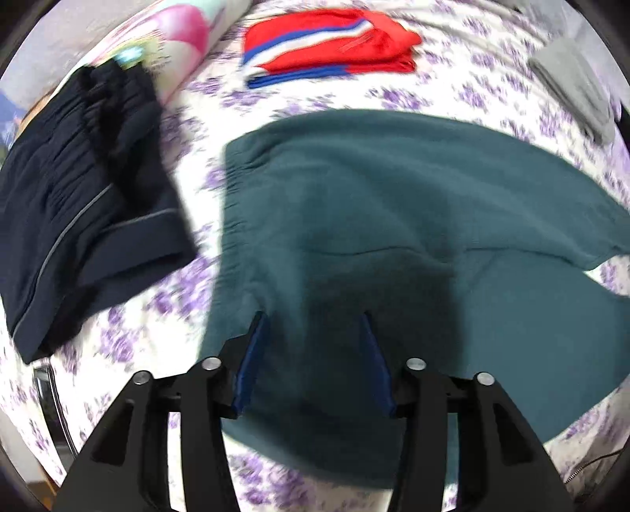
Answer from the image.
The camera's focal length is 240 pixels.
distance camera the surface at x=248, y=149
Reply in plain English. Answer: 172 millimetres from the camera.
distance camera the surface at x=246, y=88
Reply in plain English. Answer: 216 millimetres from the camera.
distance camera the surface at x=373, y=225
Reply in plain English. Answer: 151 millimetres from the camera.
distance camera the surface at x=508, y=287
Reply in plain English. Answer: 130 millimetres from the camera.
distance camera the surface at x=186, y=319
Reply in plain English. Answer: 152 millimetres from the camera.
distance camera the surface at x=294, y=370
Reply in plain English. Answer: 129 millimetres from the camera.
